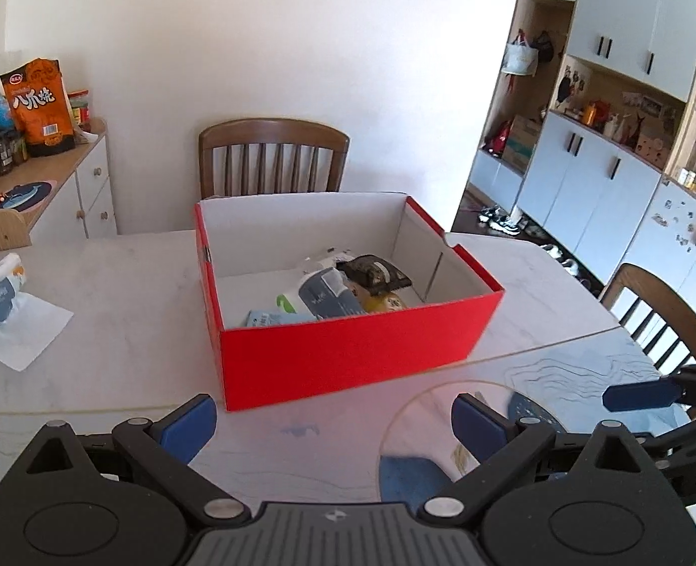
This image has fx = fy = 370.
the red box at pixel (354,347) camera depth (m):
0.312
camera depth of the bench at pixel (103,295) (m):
0.393
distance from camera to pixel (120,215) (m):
1.049
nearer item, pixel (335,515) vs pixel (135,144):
pixel (335,515)
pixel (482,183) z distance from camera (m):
2.991
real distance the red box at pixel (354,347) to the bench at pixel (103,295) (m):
0.320
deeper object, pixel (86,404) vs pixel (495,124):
pixel (495,124)
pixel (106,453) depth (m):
0.075
